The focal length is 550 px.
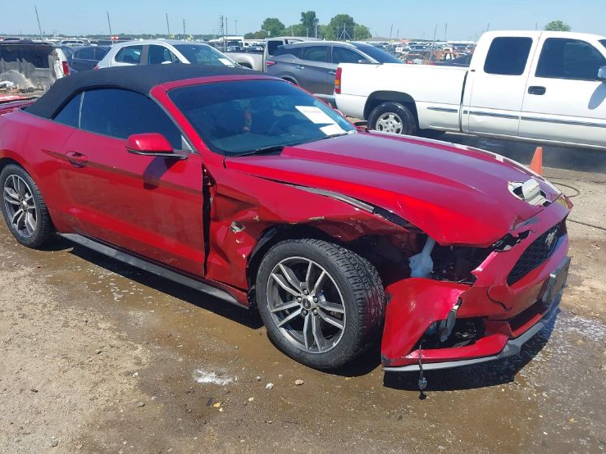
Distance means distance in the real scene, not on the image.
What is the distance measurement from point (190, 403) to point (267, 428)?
462 millimetres

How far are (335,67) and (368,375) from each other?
377 inches

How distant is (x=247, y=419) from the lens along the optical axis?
2.84 meters

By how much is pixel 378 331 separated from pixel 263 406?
0.74 meters

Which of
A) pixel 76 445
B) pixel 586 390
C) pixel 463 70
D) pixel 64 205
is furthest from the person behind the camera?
pixel 463 70

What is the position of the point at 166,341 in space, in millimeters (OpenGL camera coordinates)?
(-879, -738, -3549)

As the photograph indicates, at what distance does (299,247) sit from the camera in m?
3.01

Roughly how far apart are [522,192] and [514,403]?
1168 mm

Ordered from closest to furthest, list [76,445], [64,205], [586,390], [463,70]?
[76,445] < [586,390] < [64,205] < [463,70]

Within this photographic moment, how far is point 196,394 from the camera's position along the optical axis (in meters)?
3.03

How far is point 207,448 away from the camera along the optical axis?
2643 mm

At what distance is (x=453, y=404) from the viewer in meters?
2.99

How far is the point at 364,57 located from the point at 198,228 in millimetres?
8680

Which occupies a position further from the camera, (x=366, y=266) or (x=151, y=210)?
(x=151, y=210)

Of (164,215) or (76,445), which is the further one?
(164,215)

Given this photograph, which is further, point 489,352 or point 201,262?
point 201,262

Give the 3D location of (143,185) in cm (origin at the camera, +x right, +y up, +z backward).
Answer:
(-106, 27, -363)

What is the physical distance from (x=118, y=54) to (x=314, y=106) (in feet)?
29.5

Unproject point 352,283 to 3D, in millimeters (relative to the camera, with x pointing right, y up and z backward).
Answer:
(253, -293, -2850)

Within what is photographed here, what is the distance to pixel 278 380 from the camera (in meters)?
3.16

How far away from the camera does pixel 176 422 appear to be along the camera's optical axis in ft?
9.24

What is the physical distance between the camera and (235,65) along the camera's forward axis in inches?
464

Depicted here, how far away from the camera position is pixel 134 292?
13.8 feet
